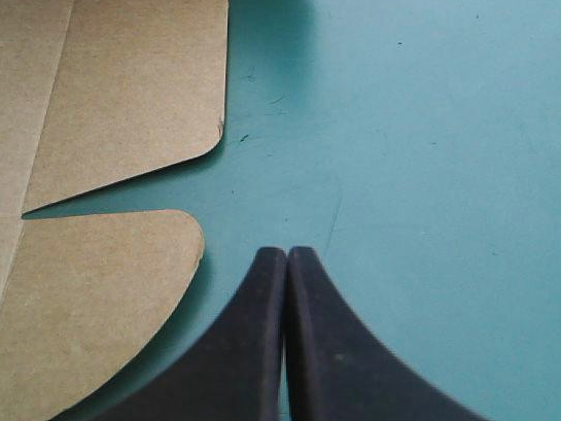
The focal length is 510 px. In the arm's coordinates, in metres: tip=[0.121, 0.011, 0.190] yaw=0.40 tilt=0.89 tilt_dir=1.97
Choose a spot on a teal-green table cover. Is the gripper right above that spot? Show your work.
Teal-green table cover: pixel (446, 133)
Spot straight below the gripper: (281, 357)
Error right in the image: about 0.088 m
Error up in the image: about 0.116 m
Image right, in the arm's axes = (cos(yaw), sin(yaw)) = (cos(0.40), sin(0.40)) = (0.921, 0.389)
Image up, in the arm's axes = (-sin(yaw), cos(yaw)) = (-0.389, 0.921)
Move = error right * image right + error up * image up = 0.088 * (0.921, 0.389) + 0.116 * (-0.389, 0.921) = (0.036, 0.141) m
Target = tip + move = (0.121, 0.011) + (0.036, 0.141) = (0.157, 0.152) m
Length of the move = sqrt(0.036^2 + 0.141^2) = 0.146 m
Lined up (within 0.02 m)? 0.146 >= 0.02, so no
